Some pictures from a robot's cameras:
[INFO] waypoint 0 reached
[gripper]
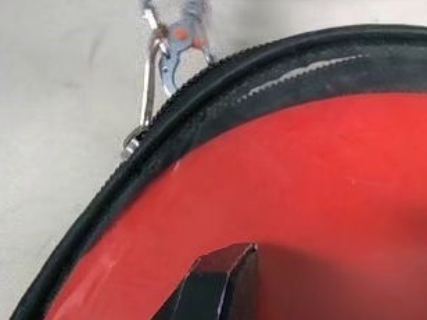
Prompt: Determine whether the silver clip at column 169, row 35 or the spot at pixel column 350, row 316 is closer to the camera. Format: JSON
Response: {"result": "spot at pixel column 350, row 316"}

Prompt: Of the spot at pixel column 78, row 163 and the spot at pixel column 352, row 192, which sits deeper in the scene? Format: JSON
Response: {"result": "spot at pixel column 78, row 163"}

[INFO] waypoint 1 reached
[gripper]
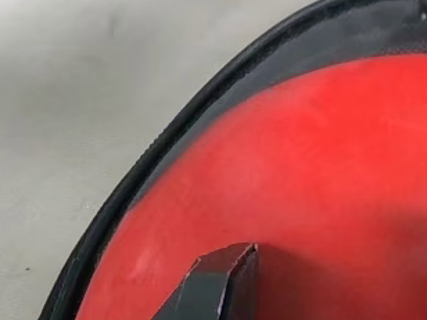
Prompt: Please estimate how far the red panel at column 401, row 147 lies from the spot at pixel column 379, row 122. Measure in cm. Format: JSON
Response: {"result_cm": 0.8}

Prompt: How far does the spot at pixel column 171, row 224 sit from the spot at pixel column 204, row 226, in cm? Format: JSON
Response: {"result_cm": 0.7}

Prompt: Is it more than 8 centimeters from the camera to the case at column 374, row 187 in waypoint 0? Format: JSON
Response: {"result": true}

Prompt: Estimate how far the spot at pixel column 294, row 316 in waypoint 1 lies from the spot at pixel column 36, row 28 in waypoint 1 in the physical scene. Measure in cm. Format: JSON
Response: {"result_cm": 13.0}

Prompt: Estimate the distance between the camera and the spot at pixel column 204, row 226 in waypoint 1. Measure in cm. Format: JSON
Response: {"result_cm": 11.4}

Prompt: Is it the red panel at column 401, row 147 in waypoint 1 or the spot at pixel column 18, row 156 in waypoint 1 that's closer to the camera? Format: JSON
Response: {"result": "red panel at column 401, row 147 in waypoint 1"}

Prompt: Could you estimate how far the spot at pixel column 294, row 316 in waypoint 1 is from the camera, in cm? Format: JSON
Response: {"result_cm": 10.0}

